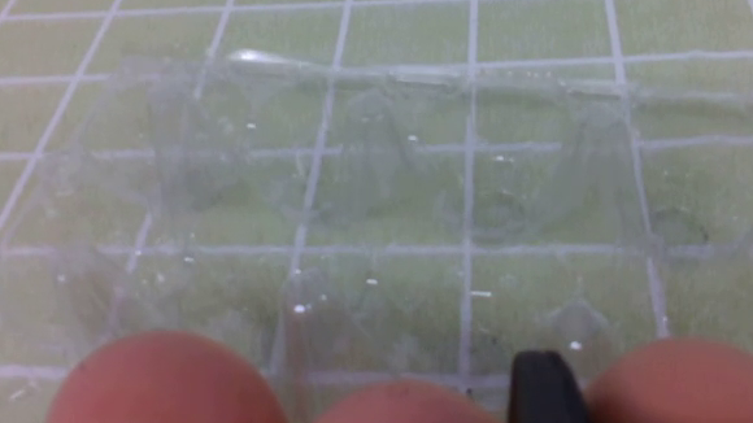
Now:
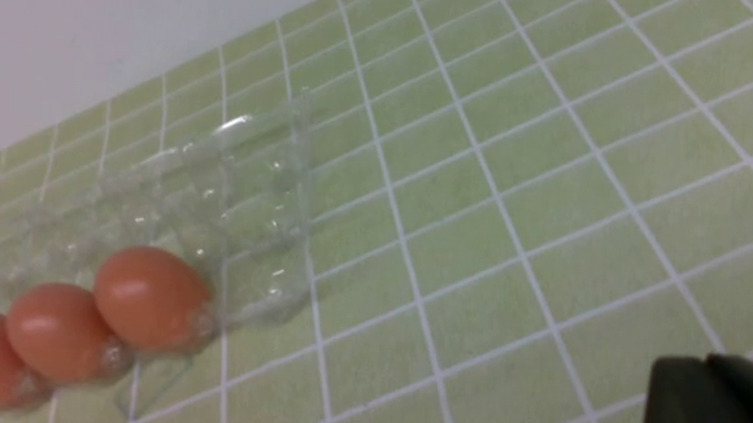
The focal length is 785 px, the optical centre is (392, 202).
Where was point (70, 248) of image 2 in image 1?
[285, 195]
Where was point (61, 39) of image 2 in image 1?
out of view
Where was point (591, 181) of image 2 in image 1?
out of view
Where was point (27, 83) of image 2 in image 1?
out of view
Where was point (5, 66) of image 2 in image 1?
out of view
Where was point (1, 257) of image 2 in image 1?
[140, 144]
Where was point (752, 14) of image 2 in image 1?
out of view
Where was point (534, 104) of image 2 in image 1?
out of view
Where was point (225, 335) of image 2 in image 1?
out of view
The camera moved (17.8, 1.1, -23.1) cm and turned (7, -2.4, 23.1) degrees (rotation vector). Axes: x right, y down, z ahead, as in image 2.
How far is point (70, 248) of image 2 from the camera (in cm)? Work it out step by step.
Match in image 1: (285, 195)
Lens distortion: small
Without the rotation = (285, 195) rotated by (-7, 2.4, -23.1) degrees = (342, 325)
Shift in x = 342 - 70 = 272 px
Pixels from centre = 342 - 392 = -50 px
Depth = (focal length · move right - pixels from centre · move ahead) / shift = (785 · 17.8 - (-50) · (-23.1)) / 272 = (13973 - 1155) / 272 = 12818 / 272 = 47.1 cm
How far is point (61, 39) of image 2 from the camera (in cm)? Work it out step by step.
Match in image 1: out of view, so can't triangulate
Depth ≈ 56.3 cm
